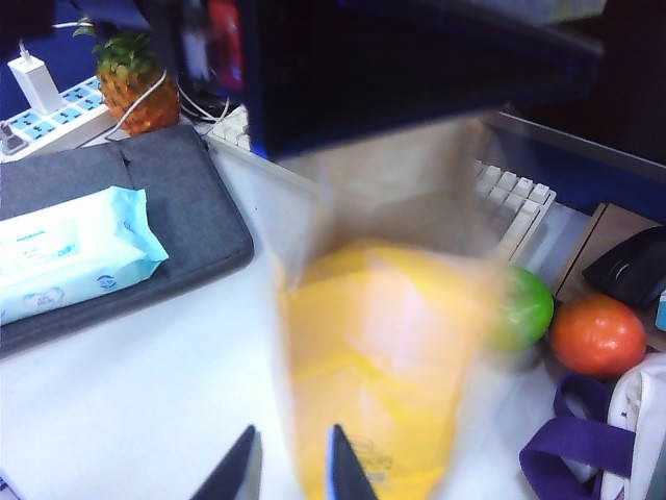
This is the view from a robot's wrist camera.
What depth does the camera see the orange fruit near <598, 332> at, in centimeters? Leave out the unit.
40.2
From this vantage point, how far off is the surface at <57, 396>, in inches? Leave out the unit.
17.5
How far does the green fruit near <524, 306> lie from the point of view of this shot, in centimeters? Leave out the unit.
42.9
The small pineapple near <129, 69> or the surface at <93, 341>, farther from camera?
small pineapple near <129, 69>
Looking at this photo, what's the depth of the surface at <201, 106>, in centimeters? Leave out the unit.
70.5
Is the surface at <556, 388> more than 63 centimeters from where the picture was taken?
no
